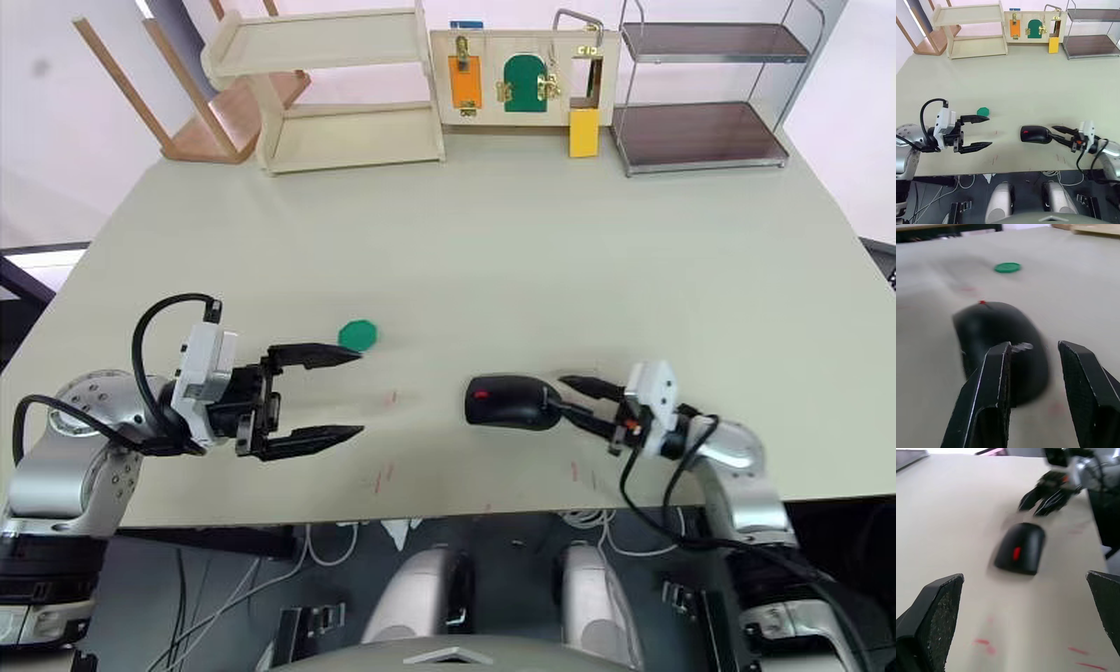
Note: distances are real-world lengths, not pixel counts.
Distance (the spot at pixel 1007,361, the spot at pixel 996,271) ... 11.5 inches
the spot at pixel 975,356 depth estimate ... 5.0 inches
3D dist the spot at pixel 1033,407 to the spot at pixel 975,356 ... 1.9 inches
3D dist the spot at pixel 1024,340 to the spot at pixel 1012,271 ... 9.0 inches
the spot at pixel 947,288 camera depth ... 11.5 inches
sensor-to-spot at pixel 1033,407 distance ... 4.5 inches
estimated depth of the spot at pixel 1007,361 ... 3.2 inches
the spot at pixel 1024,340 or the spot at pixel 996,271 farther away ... the spot at pixel 996,271
